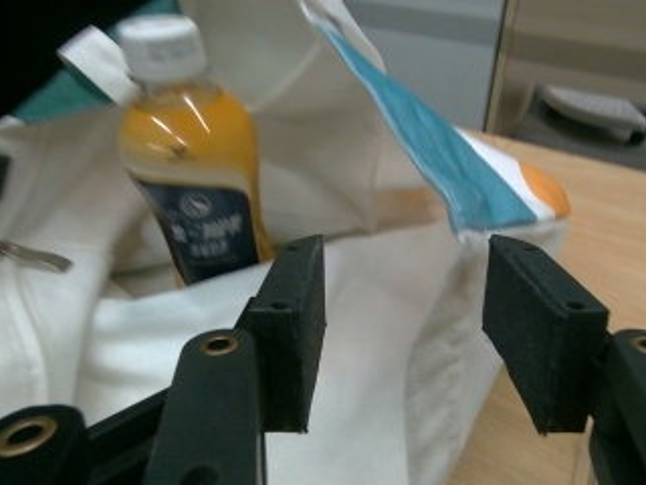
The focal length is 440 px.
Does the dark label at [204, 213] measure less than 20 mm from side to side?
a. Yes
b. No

b. No

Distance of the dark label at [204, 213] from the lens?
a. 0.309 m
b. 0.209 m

b. 0.209 m

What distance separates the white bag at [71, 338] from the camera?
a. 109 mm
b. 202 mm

b. 202 mm

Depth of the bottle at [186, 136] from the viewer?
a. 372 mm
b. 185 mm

b. 185 mm

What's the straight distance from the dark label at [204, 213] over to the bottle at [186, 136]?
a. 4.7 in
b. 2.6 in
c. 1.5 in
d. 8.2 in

c. 1.5 in

